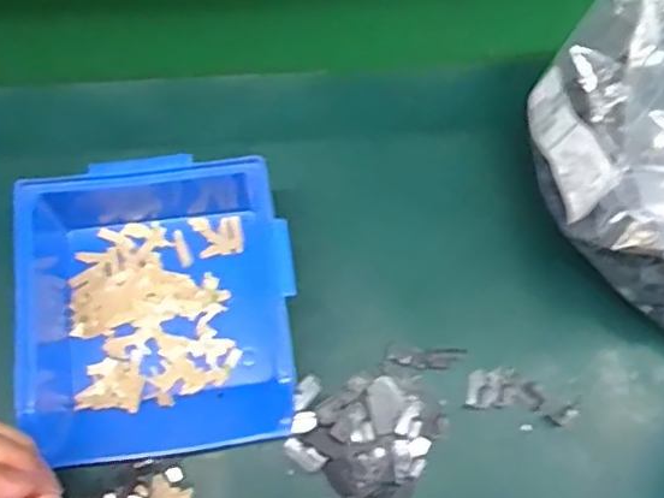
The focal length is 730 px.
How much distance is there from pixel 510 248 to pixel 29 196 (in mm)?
264

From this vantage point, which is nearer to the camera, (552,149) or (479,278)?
(552,149)

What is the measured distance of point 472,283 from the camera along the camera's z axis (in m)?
0.429

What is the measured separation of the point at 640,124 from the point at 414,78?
0.530 feet

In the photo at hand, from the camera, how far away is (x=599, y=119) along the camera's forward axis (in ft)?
1.099

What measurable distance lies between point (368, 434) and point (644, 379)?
0.512ft

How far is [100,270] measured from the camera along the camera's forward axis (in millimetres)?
399

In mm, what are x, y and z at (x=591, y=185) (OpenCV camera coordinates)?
(122, -30, 348)

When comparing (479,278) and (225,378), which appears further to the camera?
(479,278)

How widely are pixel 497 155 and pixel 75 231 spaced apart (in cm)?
24.9

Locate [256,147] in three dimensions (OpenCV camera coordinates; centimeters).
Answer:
(-4.4, -6.0, 43.0)

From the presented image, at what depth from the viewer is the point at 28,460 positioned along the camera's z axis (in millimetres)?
279

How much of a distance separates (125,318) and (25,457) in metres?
0.121

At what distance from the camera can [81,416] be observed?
1.223ft

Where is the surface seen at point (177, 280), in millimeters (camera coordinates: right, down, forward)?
(-85, 18, 401)

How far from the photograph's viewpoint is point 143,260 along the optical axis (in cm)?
40.3

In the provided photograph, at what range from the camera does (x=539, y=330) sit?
1.375ft

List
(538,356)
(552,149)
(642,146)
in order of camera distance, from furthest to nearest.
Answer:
(538,356) → (552,149) → (642,146)

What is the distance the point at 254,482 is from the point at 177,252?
0.429ft

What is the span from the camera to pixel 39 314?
0.388 meters

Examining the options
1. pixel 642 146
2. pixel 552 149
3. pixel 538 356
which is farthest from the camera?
pixel 538 356

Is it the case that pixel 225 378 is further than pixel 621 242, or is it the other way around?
pixel 225 378

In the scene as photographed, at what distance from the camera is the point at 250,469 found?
0.378 metres
